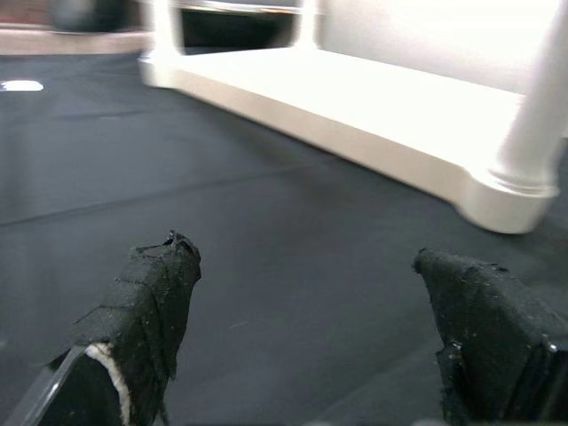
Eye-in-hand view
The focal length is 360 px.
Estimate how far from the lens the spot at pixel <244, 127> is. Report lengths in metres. 0.390 metres, roughly.
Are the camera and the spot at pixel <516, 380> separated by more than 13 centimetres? no
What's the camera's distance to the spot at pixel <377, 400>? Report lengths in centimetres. The camera is 13.9 centimetres from the spot at pixel <377, 400>.
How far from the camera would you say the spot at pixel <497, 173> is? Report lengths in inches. 9.5 inches, roughly.
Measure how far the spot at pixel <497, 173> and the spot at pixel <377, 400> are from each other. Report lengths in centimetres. About 17.7 centimetres.
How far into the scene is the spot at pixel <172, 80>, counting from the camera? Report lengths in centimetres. Maybe 50.5 centimetres.
